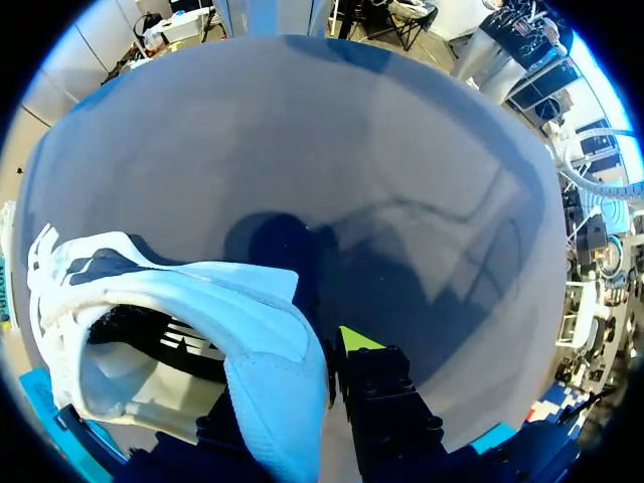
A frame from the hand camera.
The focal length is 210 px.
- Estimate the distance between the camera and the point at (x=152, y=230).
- 15.1 centimeters
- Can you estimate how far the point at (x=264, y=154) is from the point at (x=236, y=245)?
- 8.1 centimeters
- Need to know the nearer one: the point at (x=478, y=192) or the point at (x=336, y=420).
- the point at (x=336, y=420)
